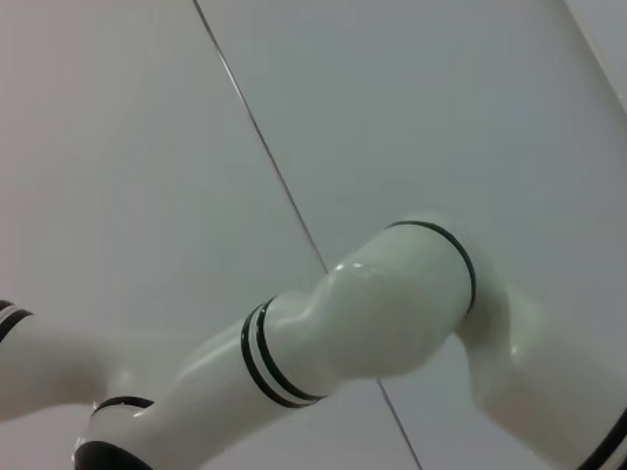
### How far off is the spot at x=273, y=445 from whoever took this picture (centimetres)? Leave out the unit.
89

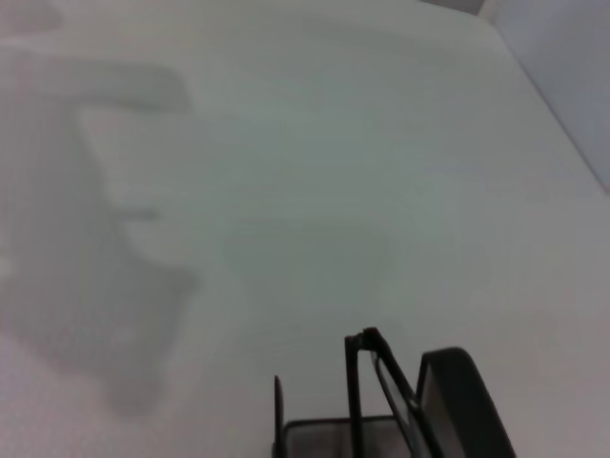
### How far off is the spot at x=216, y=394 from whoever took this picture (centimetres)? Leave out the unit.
28

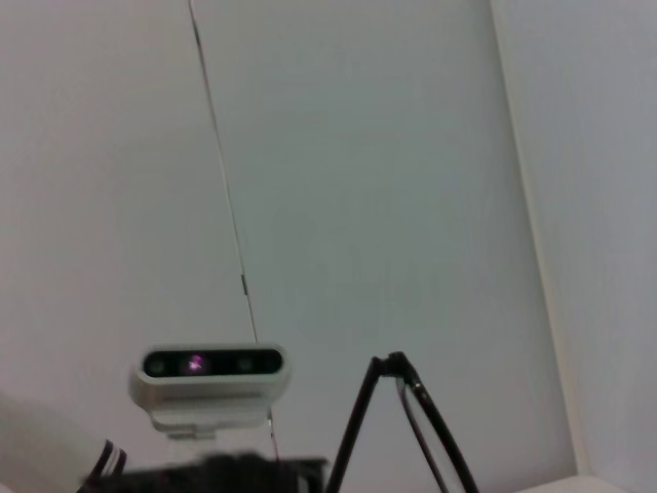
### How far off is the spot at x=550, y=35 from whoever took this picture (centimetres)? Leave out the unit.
76

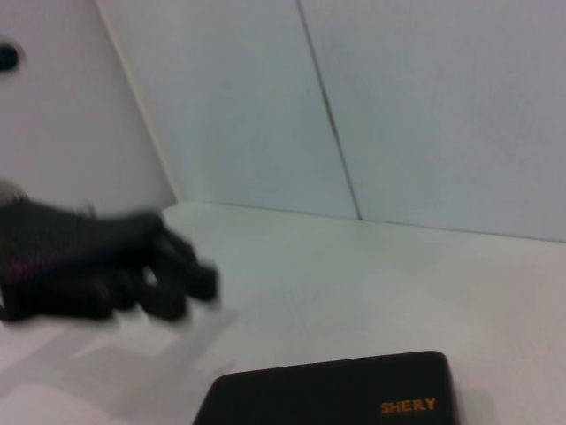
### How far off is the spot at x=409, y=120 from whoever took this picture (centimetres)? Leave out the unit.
52

